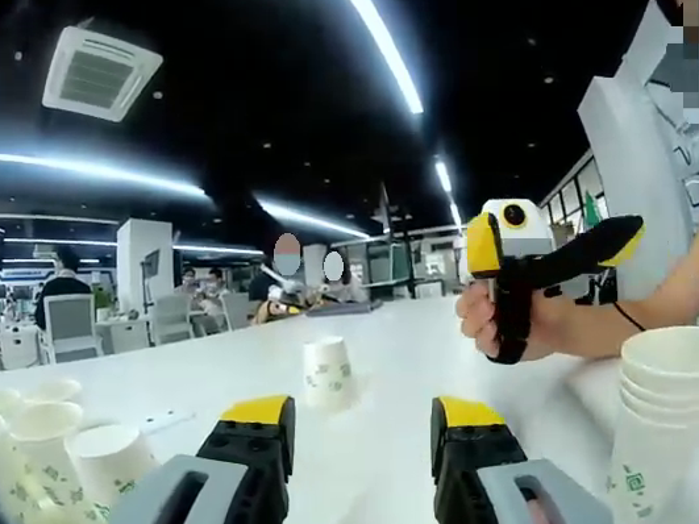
Guess how far point (141, 166) is from the lens. Answer in m. Format: JSON
Answer: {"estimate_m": 2.689}
Guess how far point (141, 294) is from the lens. Answer in m. Format: JSON
Answer: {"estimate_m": 3.662}
Guess how far point (396, 387) is from the lens. Answer in m. Format: JSON
Answer: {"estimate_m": 0.352}
Guess how far point (519, 231) is from the lens. Answer in m. Format: JSON
Answer: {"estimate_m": 0.233}
Guess how far point (354, 161) is from the lens. Answer in m. Format: JSON
Answer: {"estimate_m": 3.612}
Guess how far point (570, 314) is from the lens. Answer in m. Format: JSON
Answer: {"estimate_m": 0.224}
How far is point (508, 281) to point (141, 294) in m? Format: JSON
Answer: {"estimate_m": 5.000}
